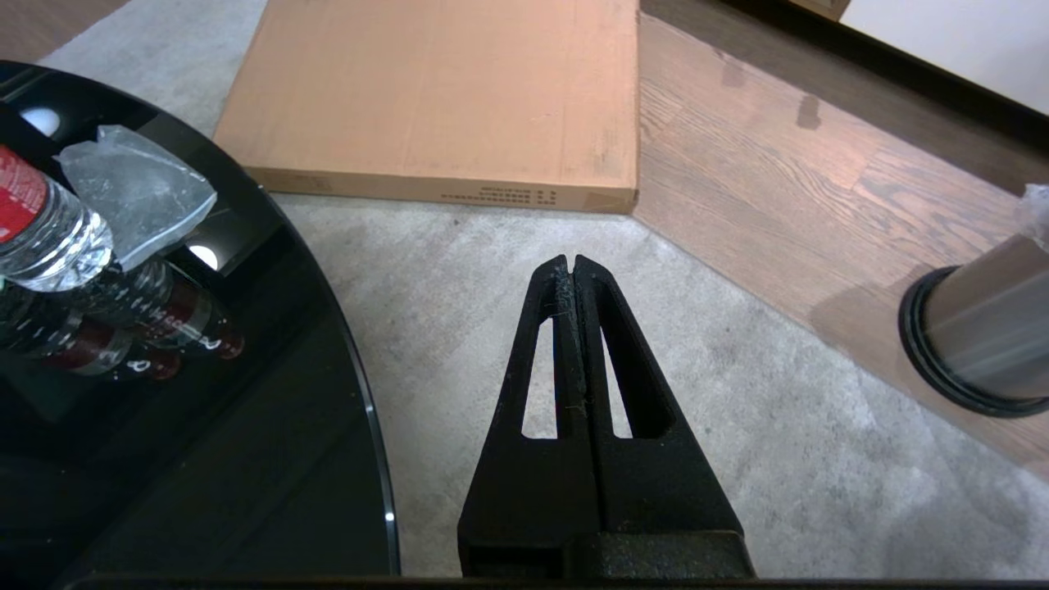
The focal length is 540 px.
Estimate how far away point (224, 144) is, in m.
0.866
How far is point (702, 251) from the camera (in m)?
0.867
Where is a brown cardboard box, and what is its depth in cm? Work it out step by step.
Location: (453, 101)
Edge pixels: (225, 106), (638, 106)
Apparent size = 638 - 225 = 413 px
Physical size ≈ 69.6 cm
Depth = focal length * physical size / apparent size = 540 * 69.6 / 413 = 91.0 cm
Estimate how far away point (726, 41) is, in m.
1.056
